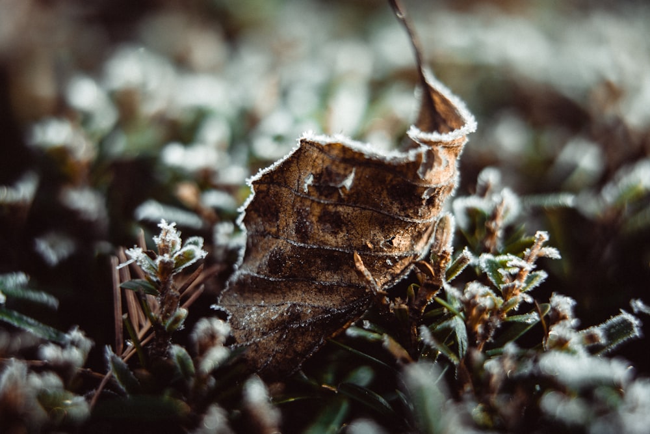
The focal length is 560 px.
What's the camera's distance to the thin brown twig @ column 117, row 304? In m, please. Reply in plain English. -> Close to 0.101 m.
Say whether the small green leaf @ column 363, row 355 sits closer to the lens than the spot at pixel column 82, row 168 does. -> yes
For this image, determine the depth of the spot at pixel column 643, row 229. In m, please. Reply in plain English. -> I'd estimate 0.119 m.
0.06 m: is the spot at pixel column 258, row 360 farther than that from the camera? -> yes
